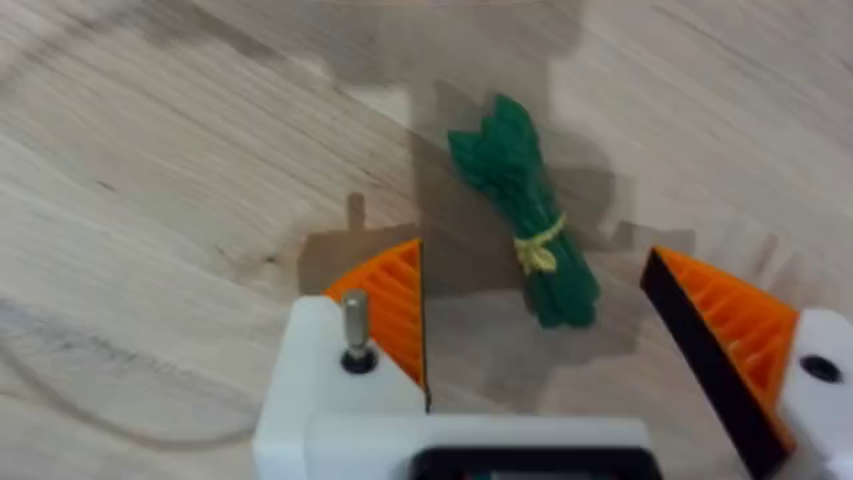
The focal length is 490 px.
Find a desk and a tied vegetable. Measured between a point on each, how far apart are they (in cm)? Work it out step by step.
Desk: at (160, 200), depth ≈ 19.3 cm
Tied vegetable: at (527, 227), depth ≈ 19.3 cm
Gap in the image plane ≈ 14.6 cm
Depth gap = 19.3 - 19.3 = 0.0 cm
Total distance = sqrt(gap in the image plane^2 + depth gap^2) = sqrt(14.6^2 + 0.0^2) = 14.6 cm
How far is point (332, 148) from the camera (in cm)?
19.5
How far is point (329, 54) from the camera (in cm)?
18.6
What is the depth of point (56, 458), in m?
0.219
